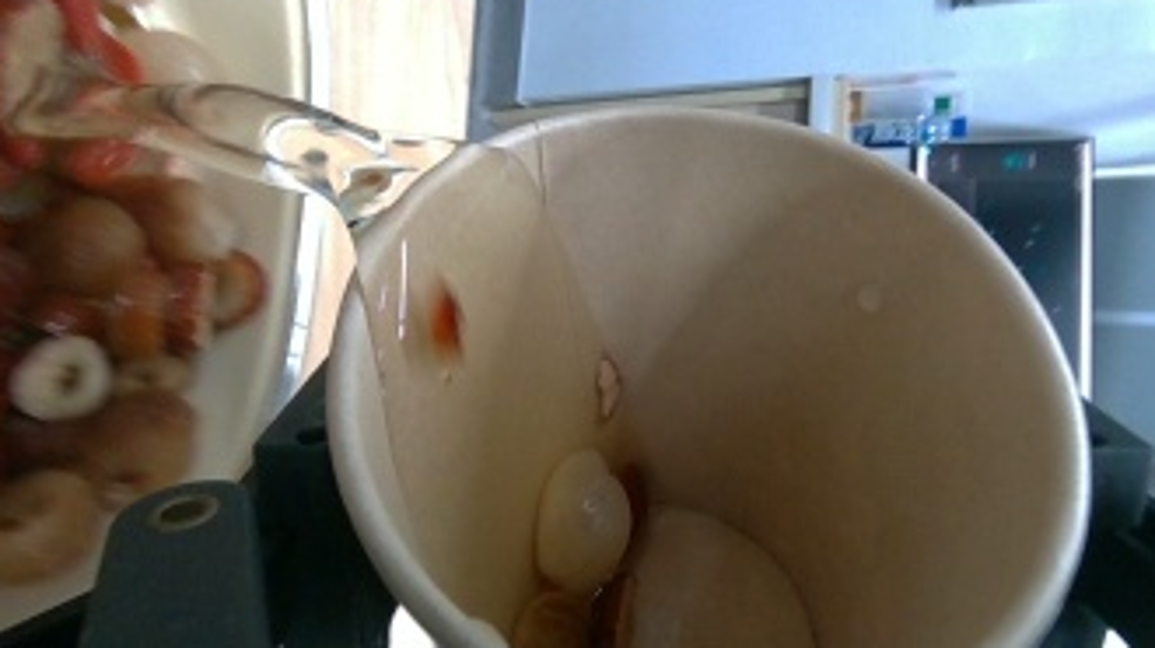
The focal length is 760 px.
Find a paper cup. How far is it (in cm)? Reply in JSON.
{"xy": [831, 366], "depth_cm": 10.5}
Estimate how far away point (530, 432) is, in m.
0.116
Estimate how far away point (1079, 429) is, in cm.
6.9
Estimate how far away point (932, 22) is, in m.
1.300
